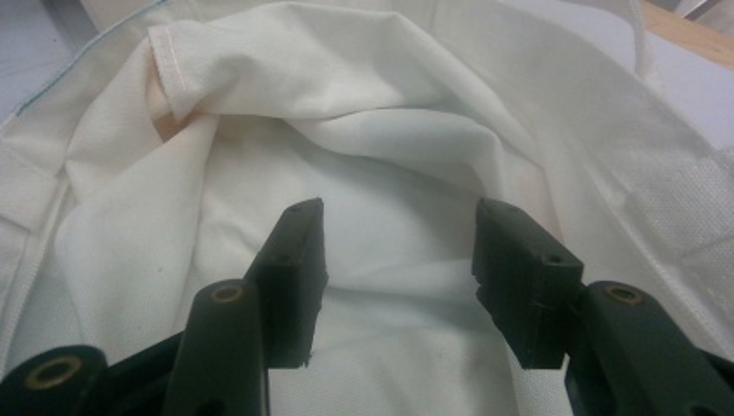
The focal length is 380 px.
How far are the surface at <156, 262> and the white fabric near <381, 146> from each other? Answer: The distance is about 0.109m.
Please give distance of the surface at <151, 42> from the surface at <468, 316>. Answer: About 0.176m apart.
How far is the surface at <151, 42> from where the picture was taken? Answer: Maybe 0.160m.
Depth of the surface at <210, 47> minus depth of the surface at <672, 217>? Answer: Approximately 0.053m.
camera distance: the surface at <156, 262> less than the white fabric near <381, 146>? True or false? Answer: True.
So is the surface at <648, 73> further from the camera than 0.4m, would you say? True or false? Answer: False.
What's the range from the camera to the surface at <468, 316>? Answer: The surface at <468, 316> sits about 0.152m away.
Please tell me the depth of the surface at <722, 279> as seen from the camera. Answer: Depth: 0.098m.
